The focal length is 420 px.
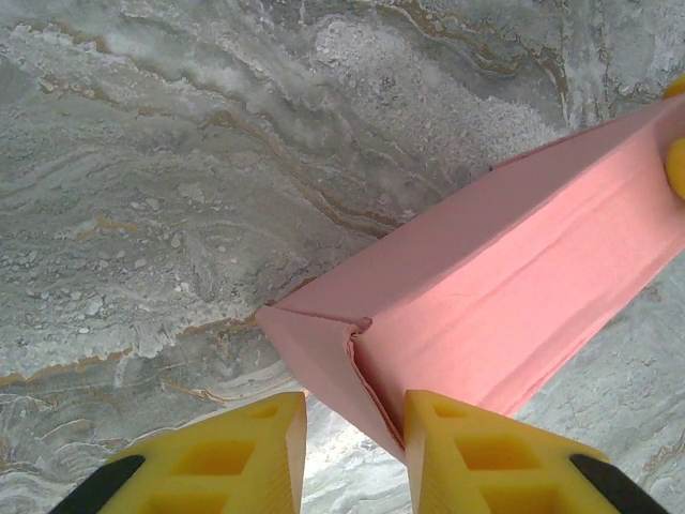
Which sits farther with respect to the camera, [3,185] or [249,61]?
[249,61]

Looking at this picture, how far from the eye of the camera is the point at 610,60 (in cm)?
28.0

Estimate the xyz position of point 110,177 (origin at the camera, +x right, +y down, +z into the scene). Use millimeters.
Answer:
(-91, -31, 160)

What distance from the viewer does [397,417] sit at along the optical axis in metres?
0.095

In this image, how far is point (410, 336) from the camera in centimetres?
9.6

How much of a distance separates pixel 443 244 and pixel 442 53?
0.147 meters

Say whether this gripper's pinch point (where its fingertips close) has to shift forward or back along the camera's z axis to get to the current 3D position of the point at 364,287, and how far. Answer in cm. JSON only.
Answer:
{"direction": "forward", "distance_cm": 3.0}

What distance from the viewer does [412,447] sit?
83 millimetres

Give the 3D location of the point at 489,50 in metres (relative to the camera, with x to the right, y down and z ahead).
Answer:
(0.081, -0.118, 0.238)

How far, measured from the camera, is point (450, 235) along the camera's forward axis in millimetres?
132

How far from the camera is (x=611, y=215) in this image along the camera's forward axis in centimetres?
12.1

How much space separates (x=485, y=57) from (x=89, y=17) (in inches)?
7.66

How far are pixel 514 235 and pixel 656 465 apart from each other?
0.284 metres

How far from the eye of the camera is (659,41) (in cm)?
30.2

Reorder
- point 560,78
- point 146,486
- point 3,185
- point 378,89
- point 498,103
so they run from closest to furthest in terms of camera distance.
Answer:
point 146,486
point 3,185
point 378,89
point 498,103
point 560,78

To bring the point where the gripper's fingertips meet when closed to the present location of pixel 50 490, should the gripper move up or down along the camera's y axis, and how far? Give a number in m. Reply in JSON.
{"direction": "down", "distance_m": 0.049}

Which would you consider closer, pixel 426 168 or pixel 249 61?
pixel 249 61

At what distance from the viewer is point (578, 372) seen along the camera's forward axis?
25.8cm

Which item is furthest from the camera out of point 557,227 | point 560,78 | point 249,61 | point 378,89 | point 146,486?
point 560,78

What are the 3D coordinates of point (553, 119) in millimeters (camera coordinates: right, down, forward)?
(127, -85, 257)

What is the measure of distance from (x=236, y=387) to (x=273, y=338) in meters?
0.027

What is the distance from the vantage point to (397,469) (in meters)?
0.205

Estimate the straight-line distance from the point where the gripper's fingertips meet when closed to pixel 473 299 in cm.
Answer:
4.0

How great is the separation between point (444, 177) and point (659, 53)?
219 millimetres

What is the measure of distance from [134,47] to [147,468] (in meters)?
0.165

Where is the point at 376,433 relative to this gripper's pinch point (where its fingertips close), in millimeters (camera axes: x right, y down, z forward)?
(6, 11, 16)

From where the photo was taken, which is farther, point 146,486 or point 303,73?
point 303,73
